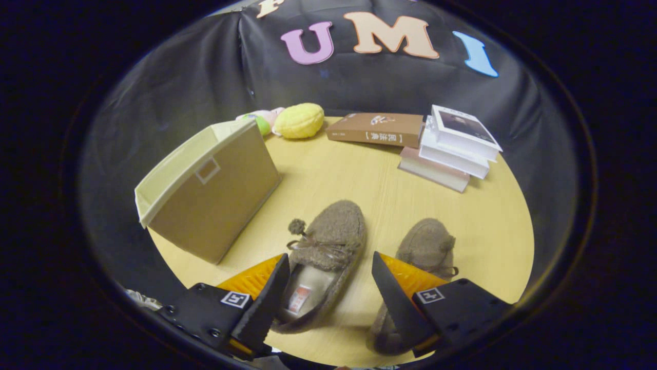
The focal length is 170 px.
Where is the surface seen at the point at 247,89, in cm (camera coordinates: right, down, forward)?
(-53.4, -73.7, 76.6)

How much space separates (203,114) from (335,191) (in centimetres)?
83.6

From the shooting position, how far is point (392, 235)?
10.06 inches

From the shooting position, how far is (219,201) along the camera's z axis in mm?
236

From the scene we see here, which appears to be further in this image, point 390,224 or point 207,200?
point 390,224

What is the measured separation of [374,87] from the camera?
59.1 cm

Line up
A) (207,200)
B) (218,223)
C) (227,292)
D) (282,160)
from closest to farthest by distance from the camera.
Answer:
(227,292)
(207,200)
(218,223)
(282,160)

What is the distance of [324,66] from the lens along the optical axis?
0.585 m

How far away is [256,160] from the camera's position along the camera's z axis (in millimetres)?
299

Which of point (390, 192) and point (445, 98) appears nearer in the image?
point (390, 192)

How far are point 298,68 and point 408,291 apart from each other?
0.991 meters

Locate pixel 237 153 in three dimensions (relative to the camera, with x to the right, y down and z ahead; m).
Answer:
(-0.164, -0.074, 0.251)

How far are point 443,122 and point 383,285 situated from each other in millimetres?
419

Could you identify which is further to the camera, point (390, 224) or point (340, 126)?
point (340, 126)

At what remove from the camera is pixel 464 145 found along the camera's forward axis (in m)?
0.274

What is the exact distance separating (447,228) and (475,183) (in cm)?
17.3

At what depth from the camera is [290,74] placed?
0.666 metres

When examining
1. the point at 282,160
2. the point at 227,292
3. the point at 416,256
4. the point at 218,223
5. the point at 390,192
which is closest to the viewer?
the point at 227,292

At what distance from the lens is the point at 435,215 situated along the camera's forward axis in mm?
265

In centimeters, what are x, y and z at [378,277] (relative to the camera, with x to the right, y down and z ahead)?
(3.9, 8.4, 12.2)

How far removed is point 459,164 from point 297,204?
0.359 meters

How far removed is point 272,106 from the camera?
2.853ft

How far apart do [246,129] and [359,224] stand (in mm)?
258
